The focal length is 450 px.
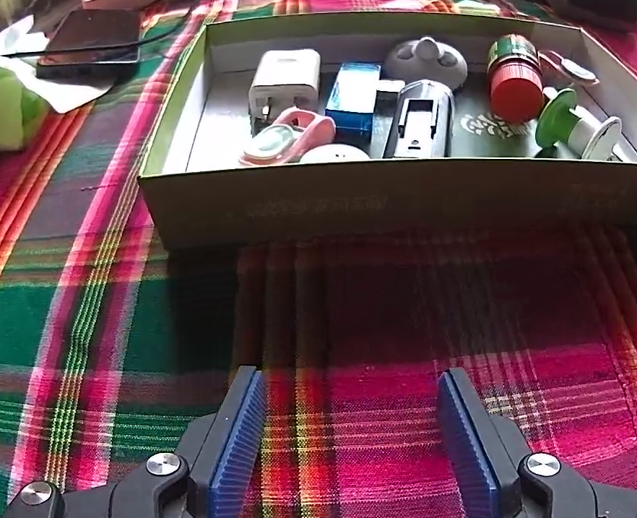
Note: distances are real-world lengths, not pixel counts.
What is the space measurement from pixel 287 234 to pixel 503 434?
10.1 centimetres

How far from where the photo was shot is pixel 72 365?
134 mm

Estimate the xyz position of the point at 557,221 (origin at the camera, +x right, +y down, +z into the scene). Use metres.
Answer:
(0.095, -0.015, 0.159)

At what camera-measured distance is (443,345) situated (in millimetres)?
134

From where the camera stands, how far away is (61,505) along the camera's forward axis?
6.4 centimetres

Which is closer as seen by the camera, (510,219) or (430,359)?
(430,359)

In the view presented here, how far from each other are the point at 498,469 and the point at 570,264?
4.27 inches

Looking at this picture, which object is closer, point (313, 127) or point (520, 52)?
point (313, 127)

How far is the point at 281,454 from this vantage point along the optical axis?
11.4cm

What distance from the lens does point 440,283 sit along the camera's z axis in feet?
0.489

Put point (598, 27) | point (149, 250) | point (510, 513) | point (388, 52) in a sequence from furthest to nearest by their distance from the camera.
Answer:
point (598, 27) > point (388, 52) > point (149, 250) > point (510, 513)

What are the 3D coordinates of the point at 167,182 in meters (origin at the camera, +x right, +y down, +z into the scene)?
(-0.049, -0.025, 0.136)

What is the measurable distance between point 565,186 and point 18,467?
0.214 meters

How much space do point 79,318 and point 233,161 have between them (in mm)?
94

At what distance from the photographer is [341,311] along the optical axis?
0.473 feet

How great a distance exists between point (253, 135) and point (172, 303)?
0.095m

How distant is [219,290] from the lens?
152 mm

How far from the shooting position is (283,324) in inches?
5.60

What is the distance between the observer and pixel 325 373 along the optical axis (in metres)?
0.130

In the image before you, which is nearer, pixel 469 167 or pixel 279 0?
pixel 469 167

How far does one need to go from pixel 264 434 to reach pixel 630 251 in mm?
160

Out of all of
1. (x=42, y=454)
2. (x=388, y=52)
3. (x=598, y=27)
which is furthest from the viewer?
(x=598, y=27)

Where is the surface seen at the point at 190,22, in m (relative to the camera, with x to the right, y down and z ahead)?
(-0.113, -0.202, 0.333)
